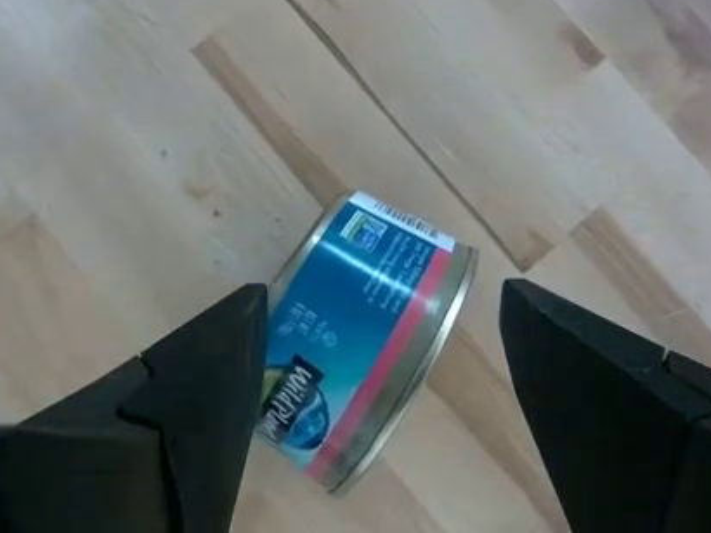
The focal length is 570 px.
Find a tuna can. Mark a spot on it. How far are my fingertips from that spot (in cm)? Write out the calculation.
Where the fingertips would meet: at (397, 314), depth ≈ 10.9 cm
Tuna can: at (370, 287), depth ≈ 14.4 cm
Forward = object depth − fingertip depth = 14.4 − 10.9 = 3.5 cm
Right of the fingertips ≈ -0.3 cm
Down from the fingertips ≈ -0.1 cm
Total distance = √(forward² + right² + down²) = √(3.5² + (-0.3)² + (-0.1)²) = 3.5 cm
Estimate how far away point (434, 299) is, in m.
0.144
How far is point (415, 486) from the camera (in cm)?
21.4
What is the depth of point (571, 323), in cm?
8.5
